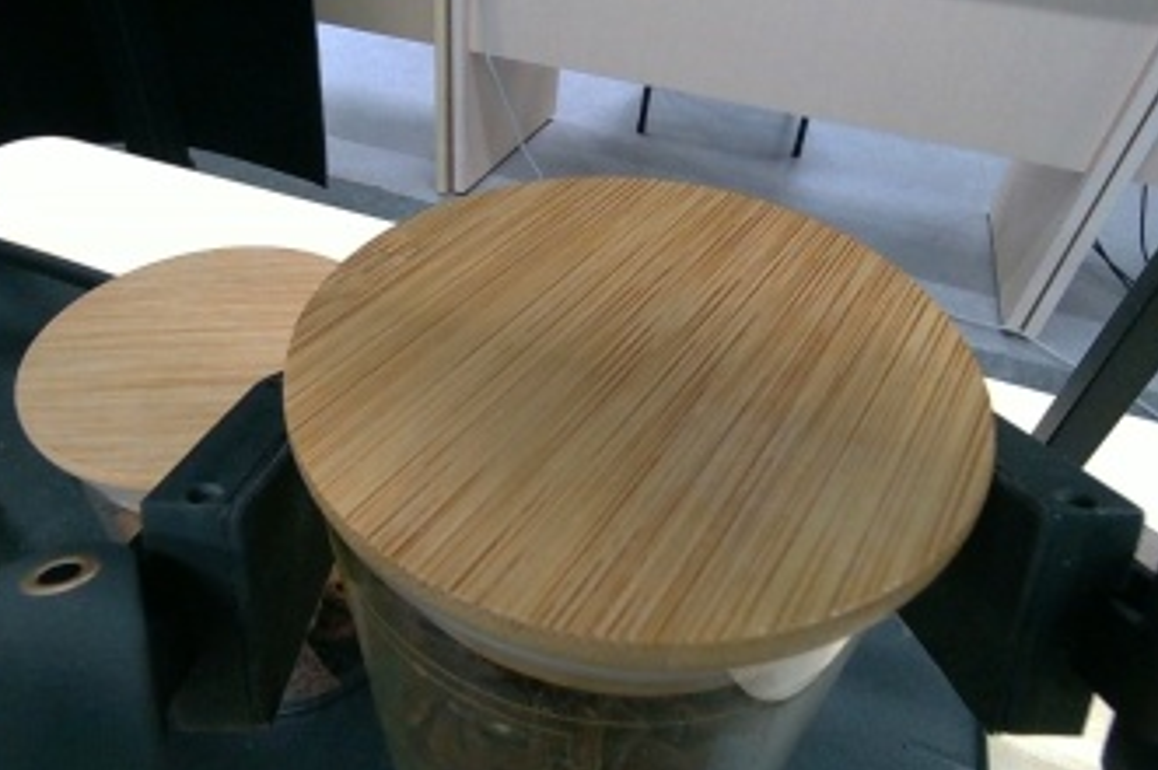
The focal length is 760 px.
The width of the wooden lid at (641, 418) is 0.054 m.
